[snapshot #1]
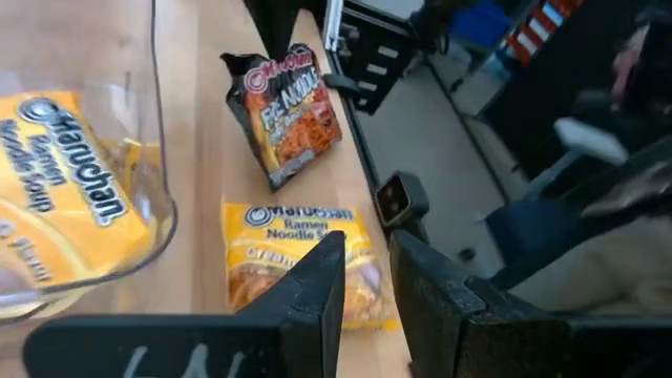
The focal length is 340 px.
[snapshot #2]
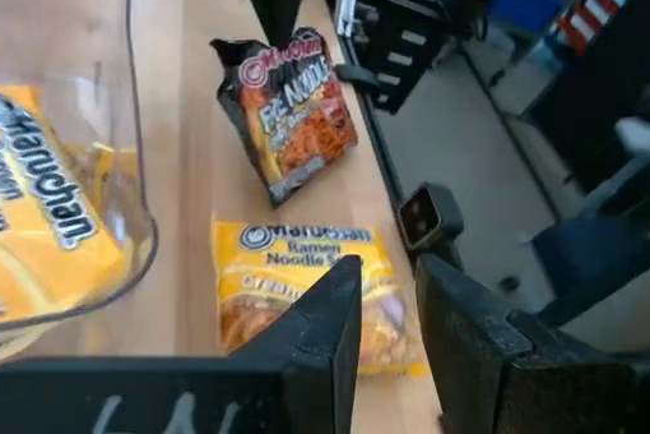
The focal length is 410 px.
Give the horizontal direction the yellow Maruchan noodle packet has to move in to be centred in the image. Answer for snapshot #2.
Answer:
right
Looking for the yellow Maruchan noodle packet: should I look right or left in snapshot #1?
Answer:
left
